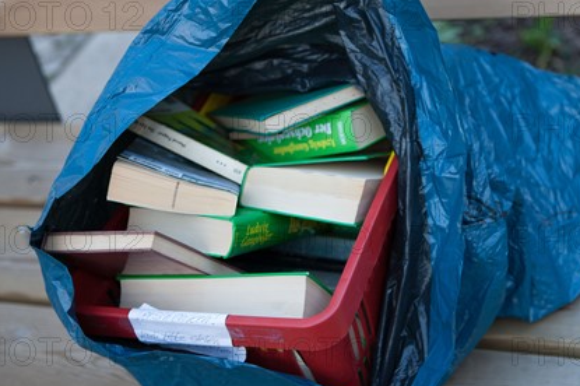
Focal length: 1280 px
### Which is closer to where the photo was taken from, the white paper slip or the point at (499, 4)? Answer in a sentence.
Looking at the white paper slip and the point at (499, 4), the camera sits closer to the white paper slip.

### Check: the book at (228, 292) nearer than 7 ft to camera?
Yep.

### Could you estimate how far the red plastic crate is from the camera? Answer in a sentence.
Measured from the camera, the red plastic crate is 4 ft away.

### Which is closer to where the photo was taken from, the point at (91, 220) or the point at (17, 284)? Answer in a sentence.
In this photo, of the point at (91, 220) and the point at (17, 284), the one closer to the camera is the point at (91, 220).

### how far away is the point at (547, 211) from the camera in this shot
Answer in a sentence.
Relative to the camera, the point at (547, 211) sits at a depth of 5 ft.

